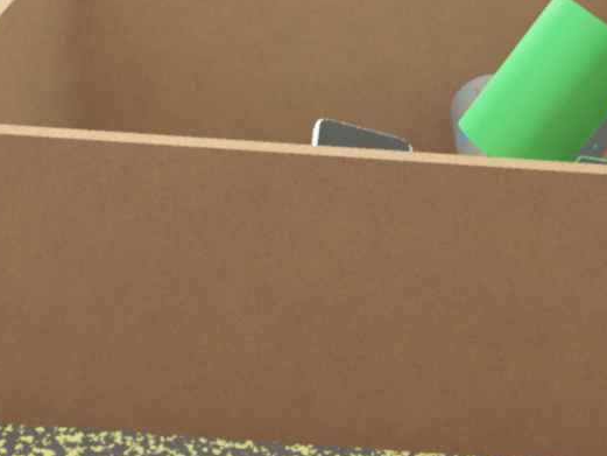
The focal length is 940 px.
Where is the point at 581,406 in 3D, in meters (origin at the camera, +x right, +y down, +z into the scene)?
(0.178, 0.114, 0.607)

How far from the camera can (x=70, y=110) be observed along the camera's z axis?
88.5cm

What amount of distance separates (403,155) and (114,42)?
46.4 centimetres

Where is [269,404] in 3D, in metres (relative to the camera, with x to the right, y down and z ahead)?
(-0.022, 0.114, 0.613)

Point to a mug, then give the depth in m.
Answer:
[555,86], 0.592 m

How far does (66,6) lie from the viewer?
2.764 feet

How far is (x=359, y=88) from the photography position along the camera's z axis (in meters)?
0.913

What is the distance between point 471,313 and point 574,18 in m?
0.194

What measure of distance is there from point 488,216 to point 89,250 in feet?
0.762

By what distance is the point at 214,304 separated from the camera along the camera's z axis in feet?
1.872

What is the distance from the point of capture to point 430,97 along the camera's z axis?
0.917 meters

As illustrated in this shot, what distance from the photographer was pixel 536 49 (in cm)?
60.0

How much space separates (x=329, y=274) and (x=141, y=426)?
176 millimetres

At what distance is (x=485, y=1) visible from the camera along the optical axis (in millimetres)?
864

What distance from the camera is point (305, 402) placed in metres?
0.612
